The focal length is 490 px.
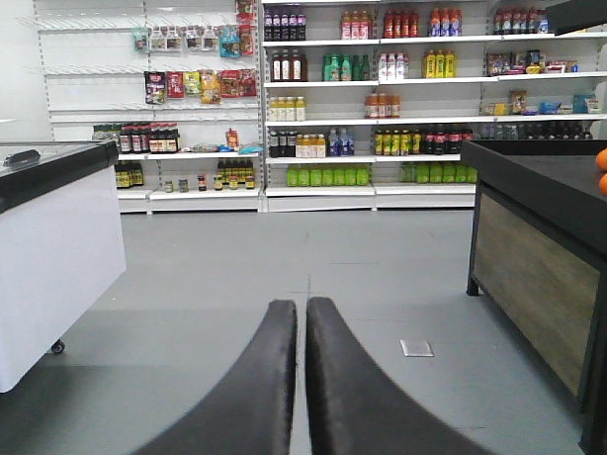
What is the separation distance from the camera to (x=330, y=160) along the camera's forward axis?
153.04 inches

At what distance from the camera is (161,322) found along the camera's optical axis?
219.1 cm

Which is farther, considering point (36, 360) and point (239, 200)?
point (239, 200)

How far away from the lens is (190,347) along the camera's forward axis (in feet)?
6.51

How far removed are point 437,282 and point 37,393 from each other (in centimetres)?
185.6

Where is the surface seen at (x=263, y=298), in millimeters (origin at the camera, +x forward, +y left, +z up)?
(2418, 199, -349)

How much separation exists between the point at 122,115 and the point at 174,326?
2581 mm

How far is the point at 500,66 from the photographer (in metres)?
3.87

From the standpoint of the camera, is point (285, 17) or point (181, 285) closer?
point (181, 285)

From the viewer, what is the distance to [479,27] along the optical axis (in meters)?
3.84

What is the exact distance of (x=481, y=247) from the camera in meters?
2.21

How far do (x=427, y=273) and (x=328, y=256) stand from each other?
59.5 cm

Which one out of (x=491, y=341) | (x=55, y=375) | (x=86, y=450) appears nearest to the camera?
(x=86, y=450)

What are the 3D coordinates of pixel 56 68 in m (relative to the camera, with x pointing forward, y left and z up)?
(3.990, 2.032, 1.310)

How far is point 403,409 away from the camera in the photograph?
7.4 cm

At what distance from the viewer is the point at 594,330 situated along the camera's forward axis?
133.1 cm

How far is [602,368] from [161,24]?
378.2cm

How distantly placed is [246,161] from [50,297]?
9.306 ft

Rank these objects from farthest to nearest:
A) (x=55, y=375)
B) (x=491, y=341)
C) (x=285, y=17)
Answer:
(x=285, y=17)
(x=491, y=341)
(x=55, y=375)

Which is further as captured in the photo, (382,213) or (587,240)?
(382,213)

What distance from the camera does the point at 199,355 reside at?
6.321ft

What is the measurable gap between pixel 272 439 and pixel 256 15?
4.19m

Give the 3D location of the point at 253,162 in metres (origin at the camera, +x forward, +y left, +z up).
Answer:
(4.153, 0.430, 0.555)
